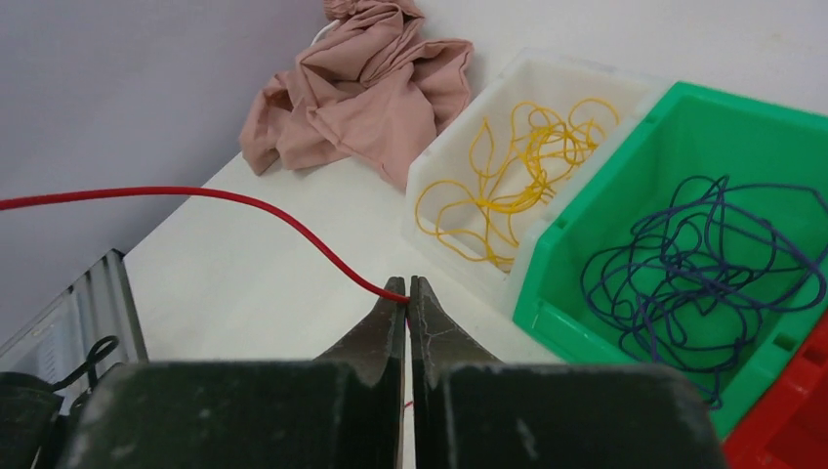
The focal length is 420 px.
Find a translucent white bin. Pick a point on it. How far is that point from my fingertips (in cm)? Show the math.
Where the fingertips would meet: pixel (407, 283), depth ≈ 15.0 cm
Translucent white bin: pixel (547, 78), depth ≈ 32.9 cm
Ahead = object depth − fingertip depth = 32.9 − 15.0 = 17.9 cm
Right of the fingertips ≈ 10.8 cm
Down from the fingertips ≈ -14.0 cm
Total distance = √(ahead² + right² + down²) = √(17.9² + 10.8² + (-14.0)²) = 25.2 cm
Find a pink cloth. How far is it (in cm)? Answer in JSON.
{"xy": [372, 95], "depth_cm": 46.5}
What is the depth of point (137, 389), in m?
0.033
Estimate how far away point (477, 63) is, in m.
0.481
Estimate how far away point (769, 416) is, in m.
0.174
